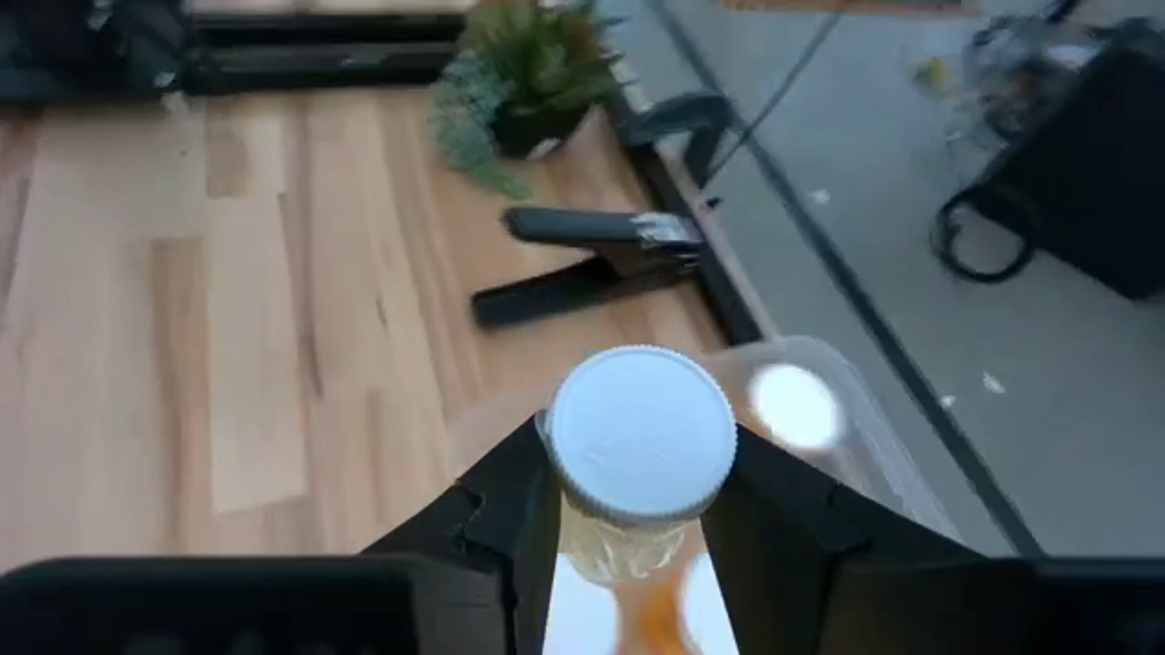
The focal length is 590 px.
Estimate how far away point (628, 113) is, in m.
0.460
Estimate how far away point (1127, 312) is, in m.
1.794
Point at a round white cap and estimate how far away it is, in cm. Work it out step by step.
Pixel: (641, 424)
Endpoints: (548, 433), (734, 433)
Apparent span = 734 - 548 = 186 px
Real span ≈ 2.7 cm
Depth = focal length * real span / apparent span = 590 * 2.7 / 186 = 8.6 cm
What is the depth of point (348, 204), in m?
0.387
